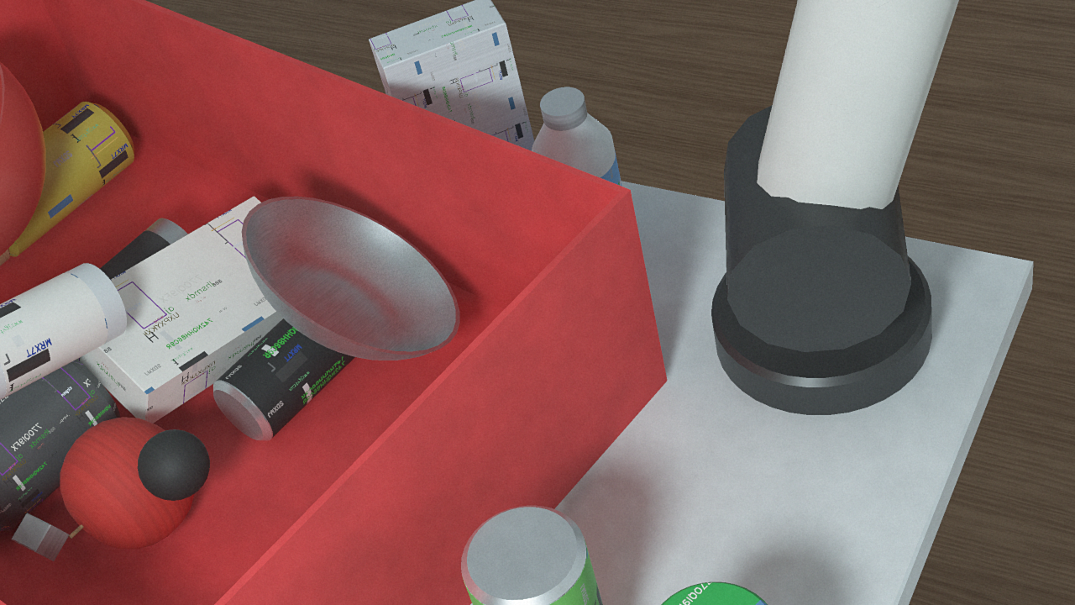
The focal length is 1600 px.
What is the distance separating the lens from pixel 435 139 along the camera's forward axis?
102.6 centimetres

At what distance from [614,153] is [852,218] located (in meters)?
0.231

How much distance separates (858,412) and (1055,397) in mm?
1183

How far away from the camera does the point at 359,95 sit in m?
1.051

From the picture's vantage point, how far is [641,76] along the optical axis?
2.712m

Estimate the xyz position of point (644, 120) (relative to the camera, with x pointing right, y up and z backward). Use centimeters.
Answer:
(17.6, 29.9, -262.9)

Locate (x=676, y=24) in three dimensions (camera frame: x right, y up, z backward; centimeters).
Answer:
(24.3, 48.5, -279.4)

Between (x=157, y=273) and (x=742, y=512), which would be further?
(x=157, y=273)

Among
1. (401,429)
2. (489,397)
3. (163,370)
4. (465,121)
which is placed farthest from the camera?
(465,121)

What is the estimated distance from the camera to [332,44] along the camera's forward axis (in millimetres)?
2945

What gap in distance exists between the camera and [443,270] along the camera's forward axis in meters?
1.141

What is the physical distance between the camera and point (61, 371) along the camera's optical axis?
1.045 meters

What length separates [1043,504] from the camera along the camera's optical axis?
1.974m

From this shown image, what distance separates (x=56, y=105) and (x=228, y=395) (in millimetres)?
411

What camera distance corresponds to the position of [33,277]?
4.063ft

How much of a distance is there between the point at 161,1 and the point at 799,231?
8.160ft

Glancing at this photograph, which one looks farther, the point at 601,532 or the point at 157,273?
the point at 157,273
